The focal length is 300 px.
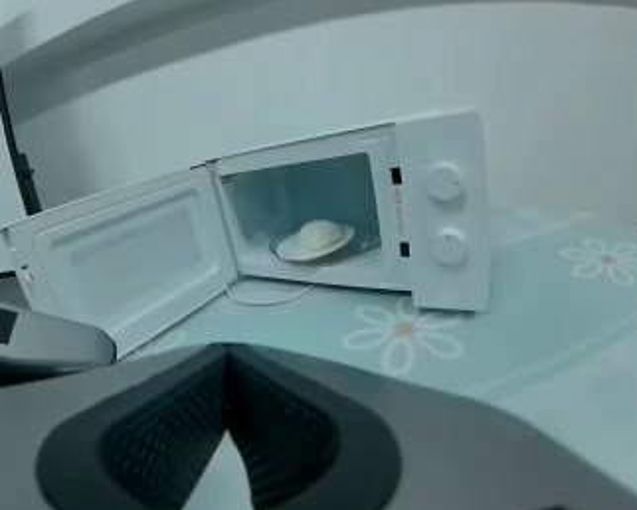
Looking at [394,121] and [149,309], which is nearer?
[394,121]

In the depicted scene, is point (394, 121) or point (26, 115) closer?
point (394, 121)

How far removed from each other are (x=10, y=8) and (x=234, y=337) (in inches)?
45.88

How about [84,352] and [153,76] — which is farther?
[153,76]

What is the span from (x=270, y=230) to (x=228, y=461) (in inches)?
19.55

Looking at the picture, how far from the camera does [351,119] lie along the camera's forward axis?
0.85 meters

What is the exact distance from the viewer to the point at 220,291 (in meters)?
0.56

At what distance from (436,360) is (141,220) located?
44.7 cm

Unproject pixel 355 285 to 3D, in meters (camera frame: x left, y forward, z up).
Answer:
(-0.059, 0.507, -0.050)

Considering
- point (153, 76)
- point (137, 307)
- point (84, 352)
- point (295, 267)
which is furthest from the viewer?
point (153, 76)

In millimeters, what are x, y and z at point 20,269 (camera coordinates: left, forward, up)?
(360, 257, -40)

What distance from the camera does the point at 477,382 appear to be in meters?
0.32

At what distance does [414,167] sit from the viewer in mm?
351

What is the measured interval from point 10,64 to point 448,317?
1.27 meters

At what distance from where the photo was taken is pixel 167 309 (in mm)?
460

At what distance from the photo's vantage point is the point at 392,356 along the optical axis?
380 mm

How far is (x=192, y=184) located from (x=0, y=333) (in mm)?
422

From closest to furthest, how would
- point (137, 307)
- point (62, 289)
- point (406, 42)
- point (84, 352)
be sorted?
point (84, 352) < point (62, 289) < point (137, 307) < point (406, 42)

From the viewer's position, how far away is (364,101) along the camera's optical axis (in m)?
0.83

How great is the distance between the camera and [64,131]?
2.308 ft

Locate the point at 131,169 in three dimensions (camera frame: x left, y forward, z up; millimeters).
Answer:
(589, 796, 263)

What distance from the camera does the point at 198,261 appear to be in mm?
521

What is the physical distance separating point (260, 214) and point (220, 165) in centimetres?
17.3
